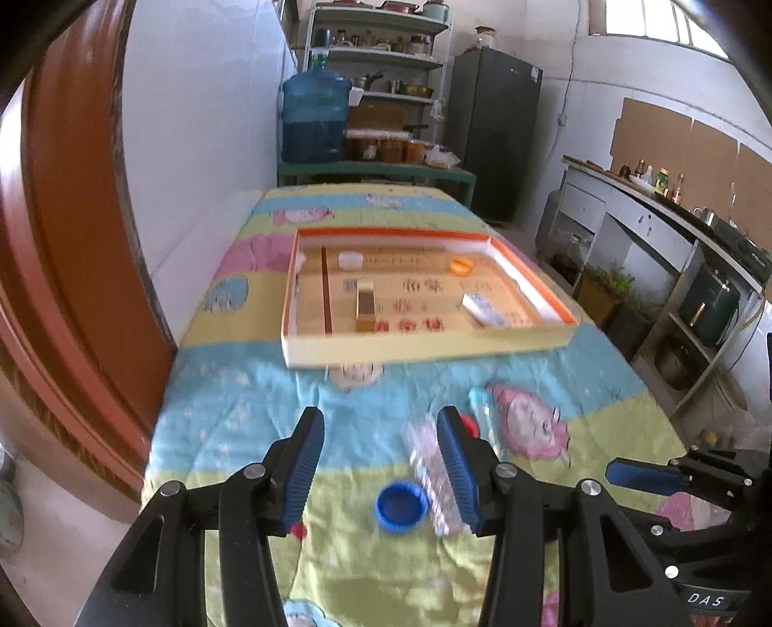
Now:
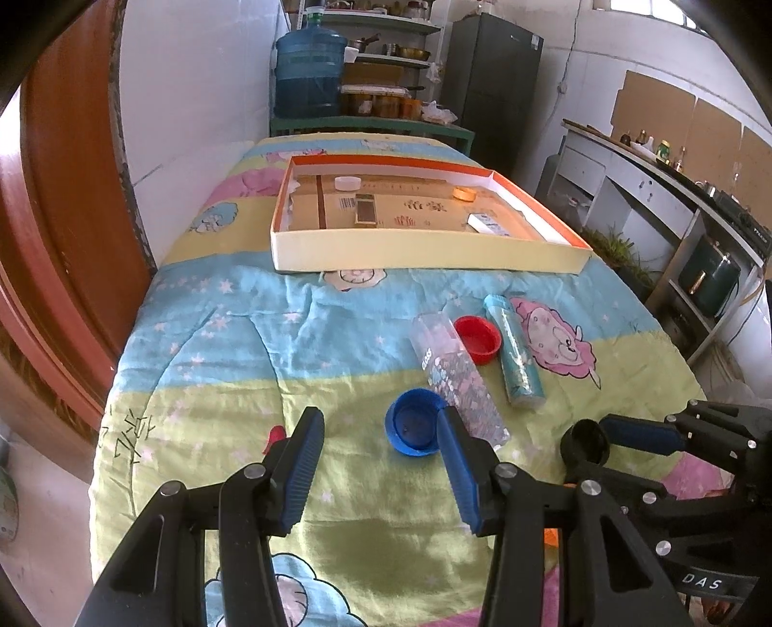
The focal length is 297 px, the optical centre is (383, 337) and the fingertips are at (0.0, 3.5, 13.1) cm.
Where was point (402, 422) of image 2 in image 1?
[390, 507]
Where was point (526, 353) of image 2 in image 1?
[500, 444]
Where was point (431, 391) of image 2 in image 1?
[414, 484]
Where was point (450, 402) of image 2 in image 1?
[428, 494]
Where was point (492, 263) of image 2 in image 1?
[480, 351]
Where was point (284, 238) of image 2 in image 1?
[293, 344]
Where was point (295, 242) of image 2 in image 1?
[302, 346]
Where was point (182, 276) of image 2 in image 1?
[202, 363]
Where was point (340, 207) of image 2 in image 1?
[343, 290]
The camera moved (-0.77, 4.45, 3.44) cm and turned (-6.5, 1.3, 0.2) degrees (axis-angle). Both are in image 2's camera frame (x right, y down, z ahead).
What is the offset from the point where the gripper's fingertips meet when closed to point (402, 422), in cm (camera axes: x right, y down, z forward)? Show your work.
In image 1: (390, 507)
Lens distortion: too large to triangulate
Depth by eye ≈ 13.3 cm
Right of the camera = (x − centre x) × depth ÷ focal length = (402 − 383) × 13.3 ÷ 297 = 0.9 cm
Down from the camera = (y − centre y) × depth ÷ focal length = (422 − 337) × 13.3 ÷ 297 = 3.8 cm
Offset = (right, down, depth) − fingertips = (0.9, 3.8, 13.3) − (0.0, 3.5, 13.1) = (0.9, 0.3, 0.2) cm
Would the fingertips close on that exact spot? yes
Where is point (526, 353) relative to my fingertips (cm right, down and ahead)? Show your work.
In image 1: (500, 444)
Lens distortion: too large to triangulate
Depth by eye ≈ 16.3 cm
Right of the camera ≈ 8.6 cm
Down from the camera ≈ 1.0 cm
Offset = (right, down, depth) − fingertips = (8.6, 1.0, 16.3) − (0.0, 3.5, 13.1) = (8.6, -2.5, 3.2) cm
Would the fingertips close on that exact spot? no
